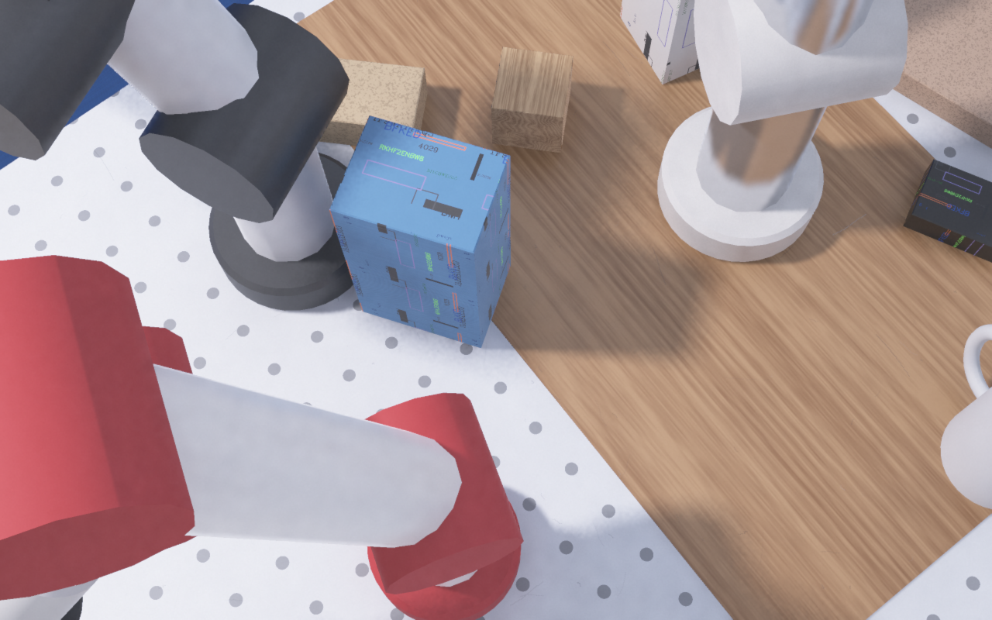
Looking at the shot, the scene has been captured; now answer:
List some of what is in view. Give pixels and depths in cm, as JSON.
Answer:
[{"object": "cube", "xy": [531, 99], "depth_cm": 82.7}]

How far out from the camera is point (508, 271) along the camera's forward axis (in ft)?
2.729

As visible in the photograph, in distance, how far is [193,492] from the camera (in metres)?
0.387

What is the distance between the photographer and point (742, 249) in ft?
2.662

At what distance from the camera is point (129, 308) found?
1.196 ft

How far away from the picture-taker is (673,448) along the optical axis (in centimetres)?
78.8

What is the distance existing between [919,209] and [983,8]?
176mm

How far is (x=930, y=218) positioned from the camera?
2.699 ft

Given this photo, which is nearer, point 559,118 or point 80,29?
point 80,29

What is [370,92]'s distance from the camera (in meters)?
0.850

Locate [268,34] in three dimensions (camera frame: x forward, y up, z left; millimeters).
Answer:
(657, 153, 126)

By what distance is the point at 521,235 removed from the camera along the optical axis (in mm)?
845

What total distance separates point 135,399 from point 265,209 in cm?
34.1

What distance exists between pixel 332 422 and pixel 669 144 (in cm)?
43.2

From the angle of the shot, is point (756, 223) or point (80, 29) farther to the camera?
point (756, 223)

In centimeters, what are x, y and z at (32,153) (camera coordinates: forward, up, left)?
(58.2, 7.7, 22.7)

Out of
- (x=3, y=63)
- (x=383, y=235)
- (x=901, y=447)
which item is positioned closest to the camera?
(x=3, y=63)

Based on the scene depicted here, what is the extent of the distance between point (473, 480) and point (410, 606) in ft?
0.574
